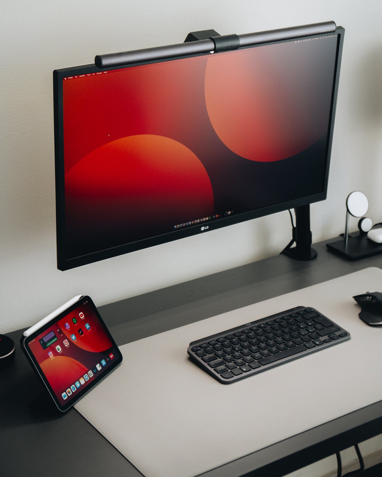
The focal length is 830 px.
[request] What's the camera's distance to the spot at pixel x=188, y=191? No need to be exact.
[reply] 59 inches
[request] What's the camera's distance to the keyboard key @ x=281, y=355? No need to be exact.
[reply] 56 inches
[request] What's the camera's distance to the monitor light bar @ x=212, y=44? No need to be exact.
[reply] 56 inches
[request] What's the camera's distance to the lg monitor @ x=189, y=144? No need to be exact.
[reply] 58 inches
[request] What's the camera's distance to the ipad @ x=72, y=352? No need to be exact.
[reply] 55 inches
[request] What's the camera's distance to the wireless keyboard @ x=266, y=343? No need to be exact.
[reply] 57 inches
